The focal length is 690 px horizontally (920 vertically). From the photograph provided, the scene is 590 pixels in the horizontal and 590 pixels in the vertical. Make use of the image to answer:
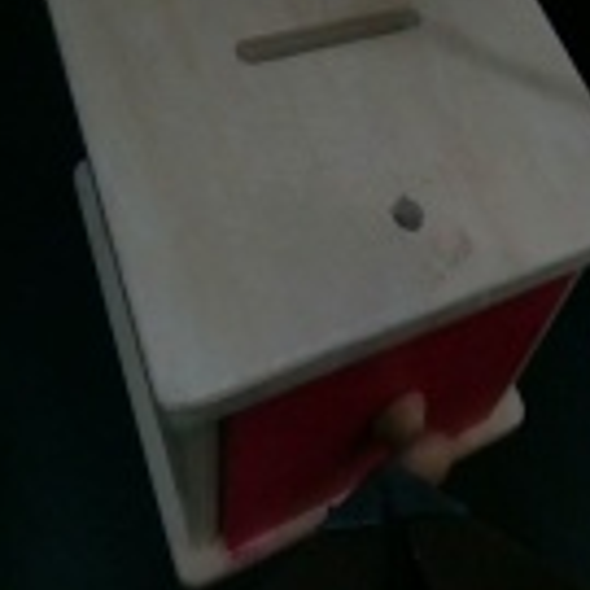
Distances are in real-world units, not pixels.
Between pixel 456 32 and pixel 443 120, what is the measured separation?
2.8 cm

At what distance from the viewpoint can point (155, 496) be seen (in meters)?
0.242

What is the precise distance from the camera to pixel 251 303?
159 mm

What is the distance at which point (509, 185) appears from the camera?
183mm

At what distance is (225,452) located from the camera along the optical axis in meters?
0.177

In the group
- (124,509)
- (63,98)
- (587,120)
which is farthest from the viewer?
(63,98)

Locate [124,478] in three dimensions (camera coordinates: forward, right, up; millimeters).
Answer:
(244, -60, -49)

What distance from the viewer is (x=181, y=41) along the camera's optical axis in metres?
0.191

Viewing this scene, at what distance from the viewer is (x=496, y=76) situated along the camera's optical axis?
201 mm

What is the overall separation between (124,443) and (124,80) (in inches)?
4.17

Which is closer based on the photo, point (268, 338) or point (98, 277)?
point (268, 338)

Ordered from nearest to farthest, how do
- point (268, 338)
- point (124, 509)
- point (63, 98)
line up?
1. point (268, 338)
2. point (124, 509)
3. point (63, 98)

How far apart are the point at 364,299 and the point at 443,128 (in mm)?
50

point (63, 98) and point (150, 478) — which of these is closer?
point (150, 478)

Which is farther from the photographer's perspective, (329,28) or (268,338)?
(329,28)

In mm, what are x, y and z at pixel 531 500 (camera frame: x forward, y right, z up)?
(257, 92, -60)

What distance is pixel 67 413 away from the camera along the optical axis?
252 millimetres

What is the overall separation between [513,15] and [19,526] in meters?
0.202

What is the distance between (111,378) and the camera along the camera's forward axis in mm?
260

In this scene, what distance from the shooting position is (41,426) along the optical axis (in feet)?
0.817

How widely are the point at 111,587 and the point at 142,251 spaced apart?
107 millimetres

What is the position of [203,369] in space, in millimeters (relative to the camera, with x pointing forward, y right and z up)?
(151, -20, -12)

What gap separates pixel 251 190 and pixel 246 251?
0.014 meters
